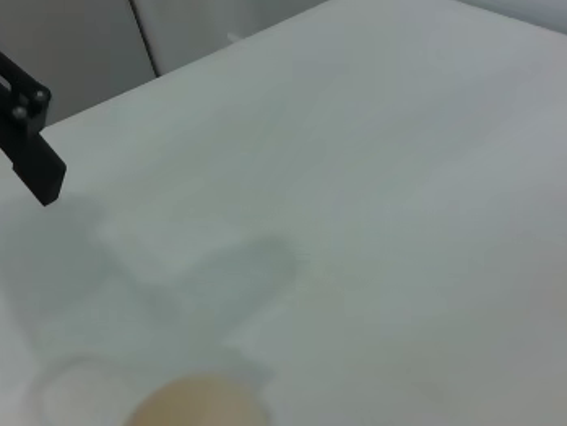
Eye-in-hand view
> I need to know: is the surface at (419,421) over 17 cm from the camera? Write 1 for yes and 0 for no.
1
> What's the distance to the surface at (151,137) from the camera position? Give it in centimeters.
67.5
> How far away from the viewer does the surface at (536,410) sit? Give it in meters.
0.383
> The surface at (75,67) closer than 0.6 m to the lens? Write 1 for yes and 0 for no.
0
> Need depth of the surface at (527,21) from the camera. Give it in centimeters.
71.2
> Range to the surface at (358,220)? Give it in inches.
20.7
